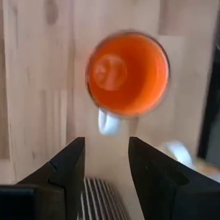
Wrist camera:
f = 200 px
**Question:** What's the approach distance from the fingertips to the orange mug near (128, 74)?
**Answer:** 6.8 inches

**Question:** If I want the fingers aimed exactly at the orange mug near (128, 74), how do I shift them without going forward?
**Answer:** 1.5 inches right; 0.4 inches up

